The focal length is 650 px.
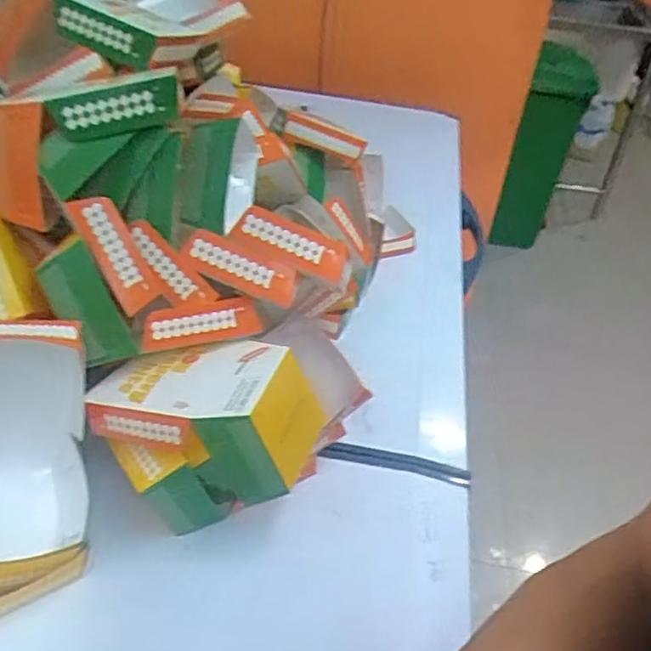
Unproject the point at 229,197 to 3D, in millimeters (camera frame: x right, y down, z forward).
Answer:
(-96, -128, 654)

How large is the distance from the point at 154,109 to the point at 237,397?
24.5 cm

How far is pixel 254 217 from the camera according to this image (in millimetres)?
562

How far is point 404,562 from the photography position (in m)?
0.625

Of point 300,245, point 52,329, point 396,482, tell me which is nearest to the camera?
point 52,329

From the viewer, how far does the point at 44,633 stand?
546mm

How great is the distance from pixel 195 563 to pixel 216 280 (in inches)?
10.24

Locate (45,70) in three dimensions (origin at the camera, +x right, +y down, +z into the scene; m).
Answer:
(-0.273, -0.249, 0.637)

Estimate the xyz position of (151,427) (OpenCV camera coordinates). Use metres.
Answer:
(-0.141, 0.083, 0.531)

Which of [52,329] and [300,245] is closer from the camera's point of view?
[52,329]

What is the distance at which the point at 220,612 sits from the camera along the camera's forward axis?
1.908 ft

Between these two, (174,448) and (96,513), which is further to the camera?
(96,513)

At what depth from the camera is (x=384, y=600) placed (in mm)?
599

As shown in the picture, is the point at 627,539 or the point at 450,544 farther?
the point at 450,544

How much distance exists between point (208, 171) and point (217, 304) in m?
0.139

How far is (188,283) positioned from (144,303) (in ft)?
0.136

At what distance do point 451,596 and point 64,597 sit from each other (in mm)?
343

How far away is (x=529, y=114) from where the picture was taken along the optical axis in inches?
97.35

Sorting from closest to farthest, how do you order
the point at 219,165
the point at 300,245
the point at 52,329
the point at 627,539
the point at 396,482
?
the point at 627,539
the point at 52,329
the point at 300,245
the point at 219,165
the point at 396,482

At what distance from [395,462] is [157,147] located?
0.405 meters

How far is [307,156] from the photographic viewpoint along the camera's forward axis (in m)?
0.801

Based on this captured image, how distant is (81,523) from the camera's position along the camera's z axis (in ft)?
1.750

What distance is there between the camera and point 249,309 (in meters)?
0.581
